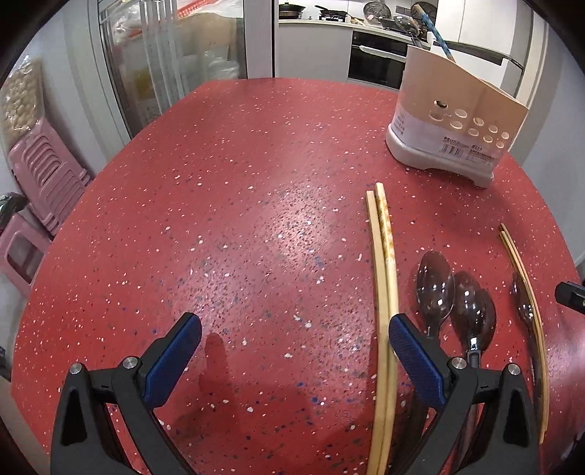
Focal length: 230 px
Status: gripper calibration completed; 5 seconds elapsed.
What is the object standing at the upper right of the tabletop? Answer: It is a beige utensil holder.
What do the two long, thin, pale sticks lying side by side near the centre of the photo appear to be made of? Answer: Wood or bamboo
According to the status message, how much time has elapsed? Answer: 5 seconds
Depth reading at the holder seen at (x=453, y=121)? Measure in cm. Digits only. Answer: 15.7
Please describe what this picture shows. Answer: The picture shows a red speckled table with pale chopsticks, dark spoons and a beige utensil holder on it, with black gripper tips visible at the lower edge.
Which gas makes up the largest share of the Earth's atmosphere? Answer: Nitrogen
